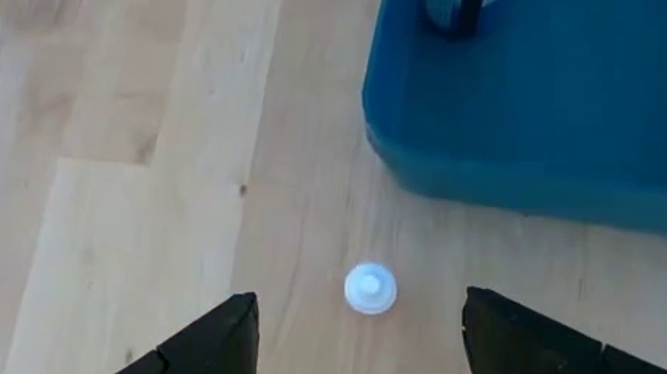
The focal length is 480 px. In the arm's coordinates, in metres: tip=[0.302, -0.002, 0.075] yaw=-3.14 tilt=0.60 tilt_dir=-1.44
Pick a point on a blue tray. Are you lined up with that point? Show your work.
Blue tray: at (591, 116)
Spot straight below the gripper: (357, 316)
Offset right in the picture ≈ 0.099 m
Offset up in the picture ≈ 0.080 m
Picture right, in the arm's axes = (cos(yaw), sin(yaw)) = (cos(-3.14), sin(-3.14)) = (-1.000, -0.002)
Picture up, in the arm's axes = (-sin(yaw), cos(yaw)) = (0.002, -1.000)
Move = offset right × picture right + offset up × picture up = 0.099 × (-1.000, -0.002) + 0.080 × (0.002, -1.000) = (-0.099, -0.080) m
Goal = tip + move = (0.302, -0.002) + (-0.099, -0.080) = (0.203, -0.082) m
Distance to move = √((-0.099)² + (-0.080)²) = 0.127 m
Lined up (within 0.02 m)? 0.127 ≥ 0.02, so no
